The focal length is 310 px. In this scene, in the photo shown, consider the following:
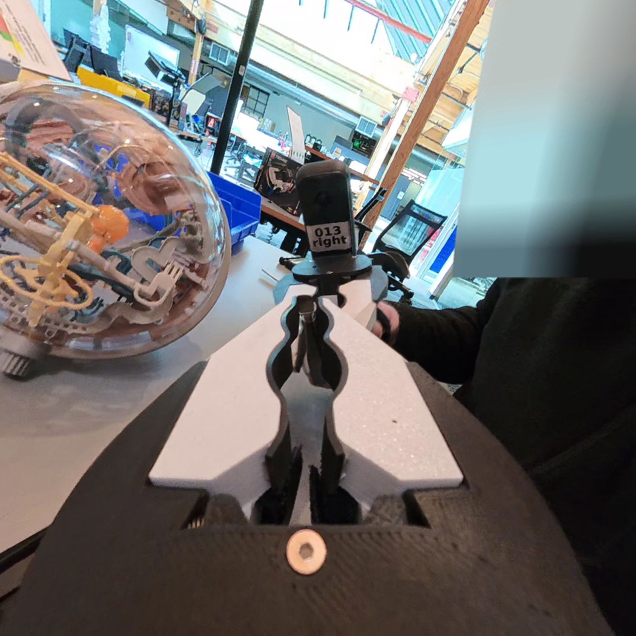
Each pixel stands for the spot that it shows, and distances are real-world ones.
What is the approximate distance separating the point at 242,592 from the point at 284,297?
21.5 cm

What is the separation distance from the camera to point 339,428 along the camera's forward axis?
0.073 m

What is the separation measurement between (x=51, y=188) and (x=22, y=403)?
0.494ft

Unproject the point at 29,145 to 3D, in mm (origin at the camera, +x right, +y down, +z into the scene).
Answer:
(-170, -101, 185)

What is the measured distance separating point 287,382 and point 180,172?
0.759 feet

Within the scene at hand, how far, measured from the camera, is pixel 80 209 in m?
0.185

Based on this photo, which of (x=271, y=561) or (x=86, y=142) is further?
(x=86, y=142)

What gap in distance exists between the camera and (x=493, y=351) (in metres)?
0.336

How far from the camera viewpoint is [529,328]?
0.304 meters

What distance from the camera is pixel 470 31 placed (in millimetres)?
3380

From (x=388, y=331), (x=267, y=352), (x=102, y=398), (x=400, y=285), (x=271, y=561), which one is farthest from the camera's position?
(x=400, y=285)

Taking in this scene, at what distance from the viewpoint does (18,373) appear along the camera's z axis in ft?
0.733

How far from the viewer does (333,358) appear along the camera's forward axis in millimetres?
100

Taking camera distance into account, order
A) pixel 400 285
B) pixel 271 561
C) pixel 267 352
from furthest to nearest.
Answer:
1. pixel 400 285
2. pixel 267 352
3. pixel 271 561

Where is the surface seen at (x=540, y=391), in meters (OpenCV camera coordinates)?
(0.184, 0.062, 0.265)

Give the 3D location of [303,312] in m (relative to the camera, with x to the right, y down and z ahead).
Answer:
(-0.007, -0.002, 0.143)

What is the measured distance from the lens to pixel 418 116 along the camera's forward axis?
12.048 ft

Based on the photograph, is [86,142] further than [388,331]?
No

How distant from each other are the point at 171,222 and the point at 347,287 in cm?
13.7

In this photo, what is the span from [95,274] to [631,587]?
1.167 feet

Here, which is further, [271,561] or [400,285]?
[400,285]

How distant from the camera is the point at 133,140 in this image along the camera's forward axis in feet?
0.687
